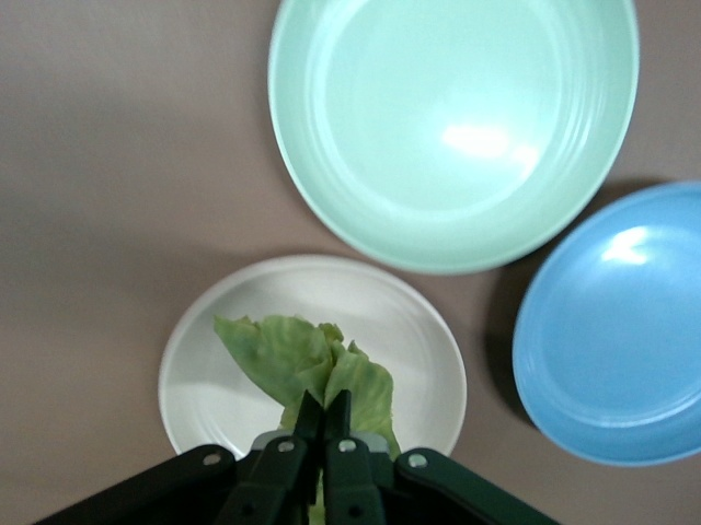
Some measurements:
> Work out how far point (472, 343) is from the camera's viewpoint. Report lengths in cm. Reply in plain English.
Somewhere near 29.1 cm.
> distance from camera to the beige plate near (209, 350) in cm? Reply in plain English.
Roughly 27.4 cm.
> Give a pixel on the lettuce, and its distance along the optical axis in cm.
(309, 366), 16.0 cm
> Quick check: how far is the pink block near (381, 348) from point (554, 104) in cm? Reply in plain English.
I can't answer that: there isn't a pink block in the photo.
